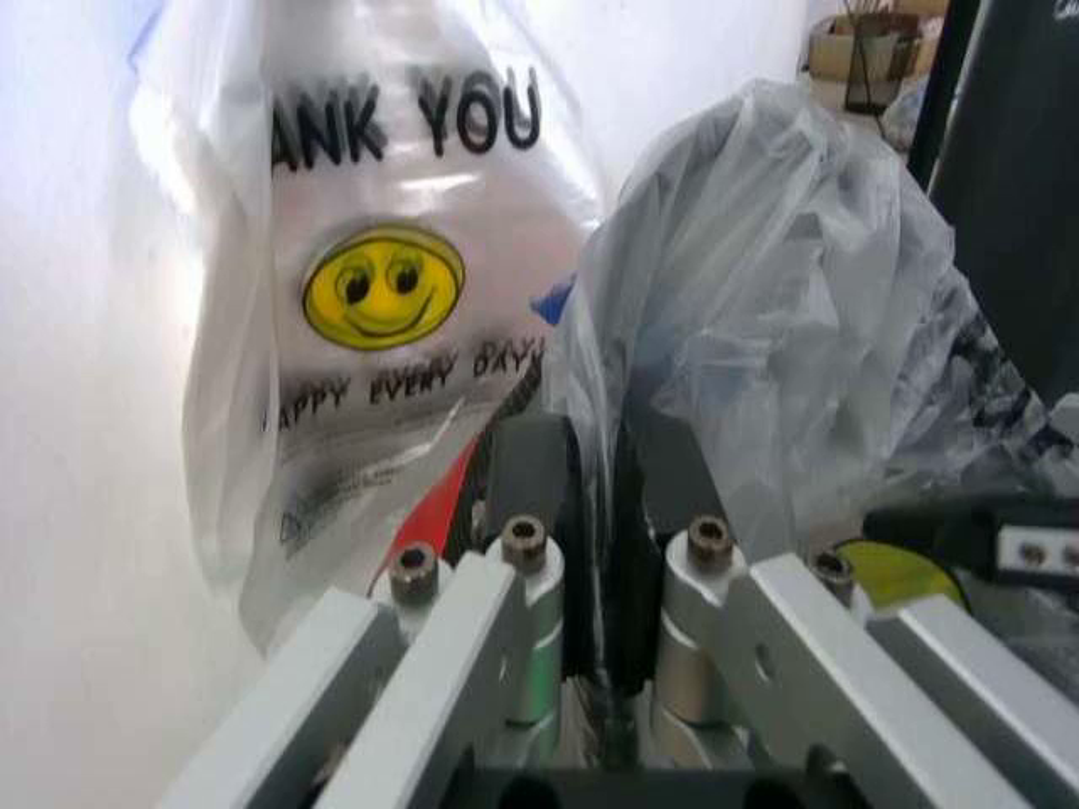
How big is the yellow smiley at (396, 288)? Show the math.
Actual span ≈ 10.7 cm
Opposite edges: (305, 288), (461, 288)
Span in the image = 461 - 305 = 156 px
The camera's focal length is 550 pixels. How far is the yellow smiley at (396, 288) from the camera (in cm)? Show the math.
Distance from the camera = focal length × actual span / span in the image = 550 × 10.7 / 156 = 37.7 cm
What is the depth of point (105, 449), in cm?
34.9
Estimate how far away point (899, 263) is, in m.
0.18
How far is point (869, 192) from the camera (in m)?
0.17
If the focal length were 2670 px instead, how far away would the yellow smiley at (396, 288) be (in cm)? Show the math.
Distance from the camera = focal length × actual span / span in the image = 2670 × 10.7 / 156 = 183.1 cm
